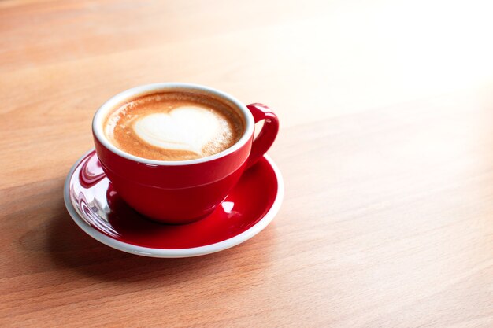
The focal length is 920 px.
What is the maximum extent of the coffee crema?
0.093 m.
Would the red coffee cup go between two walls 0.05 m apart?
No.
Measure longest side of the red saucer.
0.137 m.
Report the depth value at the white saucer rim seen at [176, 252].
0.558 m.
Next: overall length of the white cup rim seen at [160, 88].
0.109 m.
